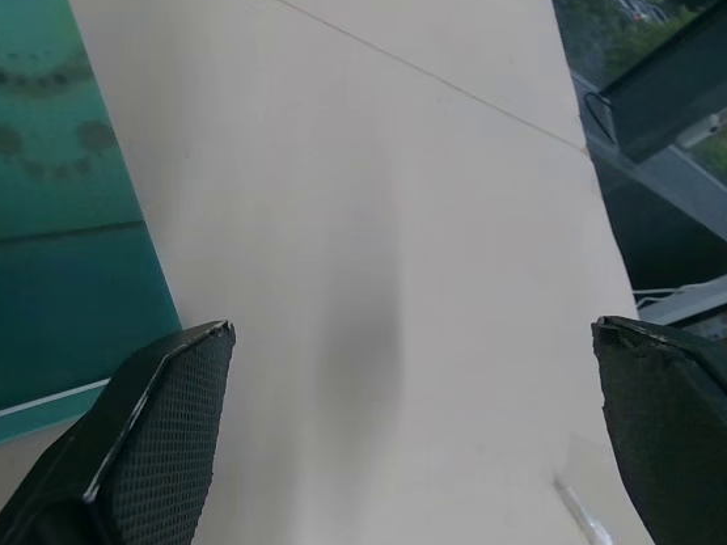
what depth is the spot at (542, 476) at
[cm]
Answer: ~17.7 cm
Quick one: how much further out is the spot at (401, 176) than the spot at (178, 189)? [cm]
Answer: ~6.3 cm
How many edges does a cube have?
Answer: A cube has twelve edges.
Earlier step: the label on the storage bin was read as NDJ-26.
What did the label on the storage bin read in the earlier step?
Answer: The label on the storage bin read NDJ-26.
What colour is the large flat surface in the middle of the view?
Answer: The large flat surface is white or pale grey.
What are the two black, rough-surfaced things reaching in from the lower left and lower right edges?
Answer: The gripper's fingers
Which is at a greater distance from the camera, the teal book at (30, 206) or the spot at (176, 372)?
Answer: the teal book at (30, 206)
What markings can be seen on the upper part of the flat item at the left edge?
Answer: It has dark, blurry round spots on it.
